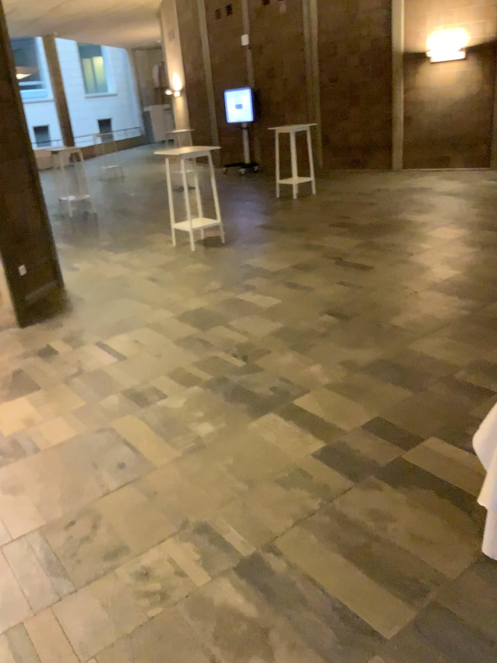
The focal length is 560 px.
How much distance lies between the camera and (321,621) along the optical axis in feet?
6.14

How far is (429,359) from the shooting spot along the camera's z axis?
3.56 metres

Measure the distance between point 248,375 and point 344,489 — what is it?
1.26 metres

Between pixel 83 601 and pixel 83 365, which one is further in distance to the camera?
pixel 83 365

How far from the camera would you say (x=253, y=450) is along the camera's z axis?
2.83 meters

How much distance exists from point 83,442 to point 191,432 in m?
0.59

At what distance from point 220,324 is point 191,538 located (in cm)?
235

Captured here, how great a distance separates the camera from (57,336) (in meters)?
4.54

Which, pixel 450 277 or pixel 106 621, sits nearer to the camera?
pixel 106 621

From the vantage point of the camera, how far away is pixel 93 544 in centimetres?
231

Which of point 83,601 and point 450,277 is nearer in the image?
point 83,601

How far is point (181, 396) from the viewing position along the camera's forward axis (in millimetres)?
3418

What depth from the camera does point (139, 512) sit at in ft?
8.07

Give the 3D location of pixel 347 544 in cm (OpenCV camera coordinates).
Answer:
(39, 86, 218)

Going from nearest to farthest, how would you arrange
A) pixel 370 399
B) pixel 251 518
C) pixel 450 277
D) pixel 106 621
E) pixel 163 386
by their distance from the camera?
pixel 106 621 < pixel 251 518 < pixel 370 399 < pixel 163 386 < pixel 450 277

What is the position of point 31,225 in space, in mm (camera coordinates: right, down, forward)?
(-1923, -879, 4945)

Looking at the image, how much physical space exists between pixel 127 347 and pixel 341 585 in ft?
8.64

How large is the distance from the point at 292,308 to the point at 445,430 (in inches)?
80.0

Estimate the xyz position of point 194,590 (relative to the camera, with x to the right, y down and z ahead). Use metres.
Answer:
(-0.20, 0.98, 2.04)

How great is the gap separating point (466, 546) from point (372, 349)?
179cm

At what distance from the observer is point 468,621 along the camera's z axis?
1821mm

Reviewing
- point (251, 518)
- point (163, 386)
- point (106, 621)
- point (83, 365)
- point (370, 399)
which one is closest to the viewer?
point (106, 621)

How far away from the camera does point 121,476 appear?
107 inches
